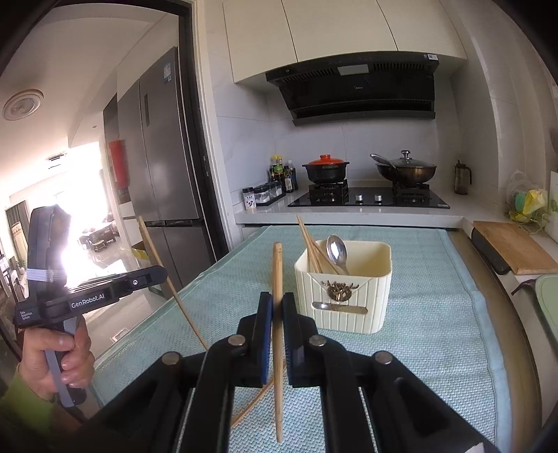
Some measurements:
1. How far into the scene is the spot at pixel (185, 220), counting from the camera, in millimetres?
1167 millimetres.
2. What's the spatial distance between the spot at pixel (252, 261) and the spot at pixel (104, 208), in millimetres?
4009 millimetres.
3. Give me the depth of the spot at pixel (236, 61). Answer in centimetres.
87.9 centimetres.
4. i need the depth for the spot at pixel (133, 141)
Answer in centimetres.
115.4 centimetres.
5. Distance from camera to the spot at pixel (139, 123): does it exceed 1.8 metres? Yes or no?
No.
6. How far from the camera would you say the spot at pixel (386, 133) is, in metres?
1.051 metres.
